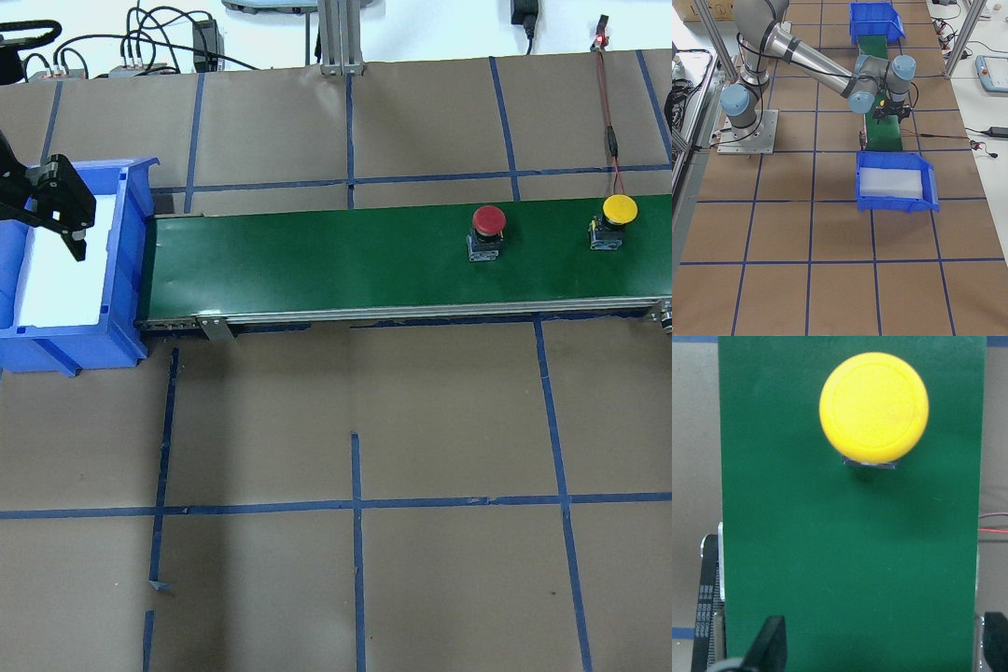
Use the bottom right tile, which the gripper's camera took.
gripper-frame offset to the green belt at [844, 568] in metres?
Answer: left by 0.020 m, then up by 0.017 m, then forward by 0.033 m
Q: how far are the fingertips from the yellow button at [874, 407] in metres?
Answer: 0.101 m
